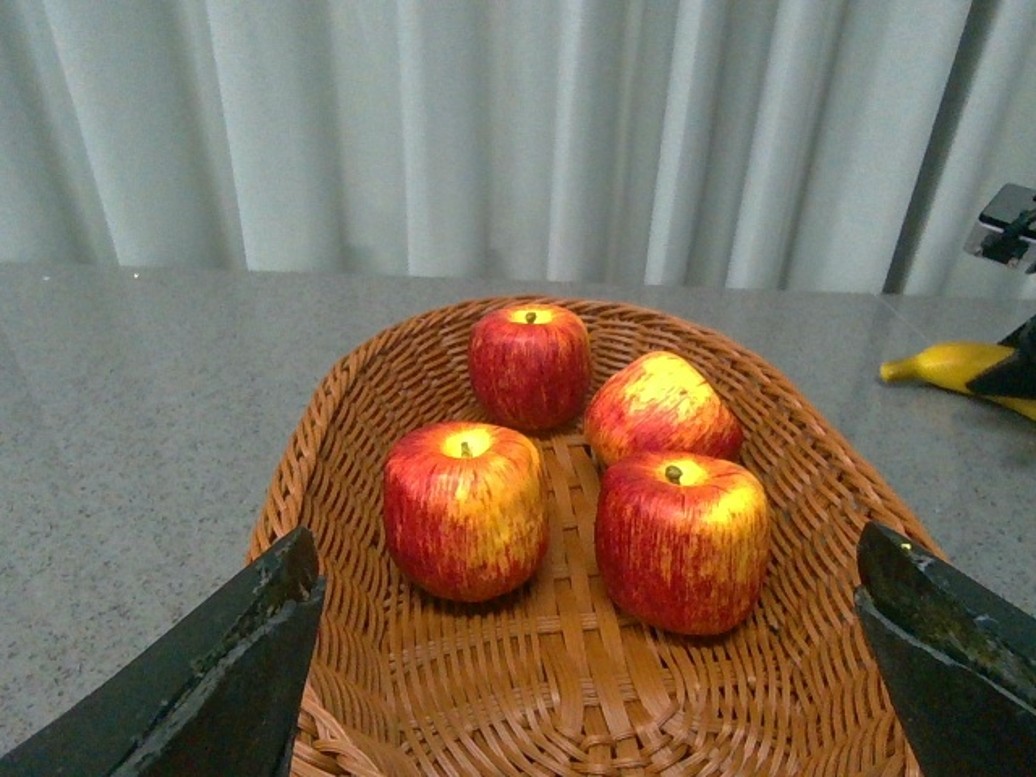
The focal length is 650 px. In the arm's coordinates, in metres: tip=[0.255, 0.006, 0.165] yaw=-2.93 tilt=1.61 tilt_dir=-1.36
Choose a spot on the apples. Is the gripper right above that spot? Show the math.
Apples: pixel (643, 416)
Going straight down, the gripper lands: below the image
Offset right in the image ≈ 0.051 m
Offset up in the image ≈ 0.173 m
Image right, in the arm's axes = (cos(yaw), sin(yaw)) = (cos(-2.93), sin(-2.93)) = (-0.978, -0.210)
Image up, in the arm's axes = (-sin(yaw), cos(yaw)) = (0.210, -0.978)
Move = offset right × image right + offset up × image up = 0.051 × (-0.978, -0.210) + 0.173 × (0.210, -0.978) = (-0.014, -0.180) m
New position = tip + move = (0.255, 0.006) + (-0.014, -0.180) = (0.241, -0.174) m
Length of the move = √((-0.014)² + (-0.180)²) = 0.181 m
Lined up (within 0.02 m)? 0.181 ≥ 0.02, so no
